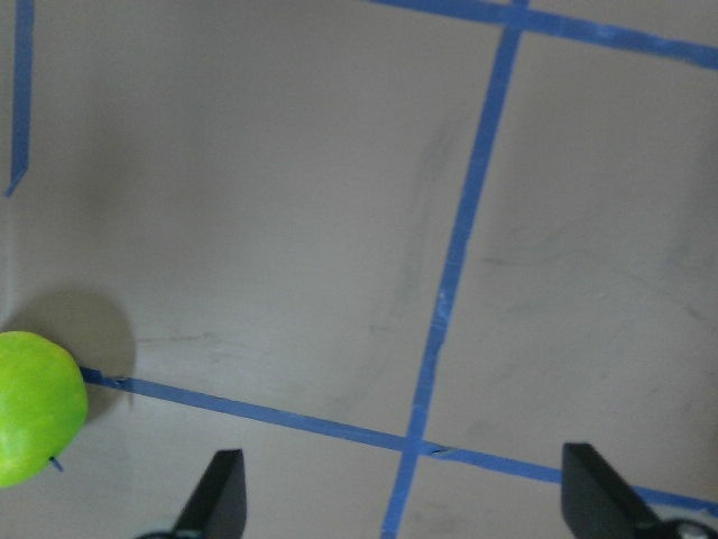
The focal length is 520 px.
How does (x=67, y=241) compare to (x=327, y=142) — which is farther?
(x=67, y=241)

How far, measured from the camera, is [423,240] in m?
0.277

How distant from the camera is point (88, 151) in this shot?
0.279m

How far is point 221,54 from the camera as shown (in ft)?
0.858

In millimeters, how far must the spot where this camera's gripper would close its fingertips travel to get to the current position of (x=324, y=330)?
139

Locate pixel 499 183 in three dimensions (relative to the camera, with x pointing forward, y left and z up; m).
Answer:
(0.267, -0.071, 0.044)

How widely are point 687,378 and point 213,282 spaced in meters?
0.266

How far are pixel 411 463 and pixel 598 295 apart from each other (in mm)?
144

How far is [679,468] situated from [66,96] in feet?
1.300

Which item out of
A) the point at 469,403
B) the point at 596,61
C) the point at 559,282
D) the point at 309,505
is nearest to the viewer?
the point at 596,61

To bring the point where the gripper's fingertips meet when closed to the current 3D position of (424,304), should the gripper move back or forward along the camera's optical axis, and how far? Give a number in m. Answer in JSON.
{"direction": "forward", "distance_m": 0.125}

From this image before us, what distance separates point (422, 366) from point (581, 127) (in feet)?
0.492

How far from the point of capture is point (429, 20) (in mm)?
251

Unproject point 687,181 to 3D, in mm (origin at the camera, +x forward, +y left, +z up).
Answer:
(260, -163, 44)

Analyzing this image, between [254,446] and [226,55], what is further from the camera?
[254,446]

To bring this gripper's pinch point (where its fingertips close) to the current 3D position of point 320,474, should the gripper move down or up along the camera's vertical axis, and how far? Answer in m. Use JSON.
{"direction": "down", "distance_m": 0.067}

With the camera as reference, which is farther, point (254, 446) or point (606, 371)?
point (254, 446)

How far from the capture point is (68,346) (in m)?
0.311

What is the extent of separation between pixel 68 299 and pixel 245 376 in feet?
0.366

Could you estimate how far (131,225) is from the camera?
0.287 metres

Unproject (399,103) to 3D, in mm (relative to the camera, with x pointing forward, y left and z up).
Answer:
(261, -19, 83)

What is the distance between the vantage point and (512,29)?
249mm

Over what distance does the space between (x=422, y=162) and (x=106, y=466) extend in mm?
270

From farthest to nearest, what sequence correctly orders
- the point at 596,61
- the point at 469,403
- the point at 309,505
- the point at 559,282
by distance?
the point at 309,505 > the point at 469,403 > the point at 559,282 > the point at 596,61

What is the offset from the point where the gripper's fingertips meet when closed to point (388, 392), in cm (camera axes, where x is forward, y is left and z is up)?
(14.0, -0.4, -1.3)

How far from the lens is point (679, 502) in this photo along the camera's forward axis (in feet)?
0.997

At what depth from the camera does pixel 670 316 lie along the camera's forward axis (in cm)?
27.7
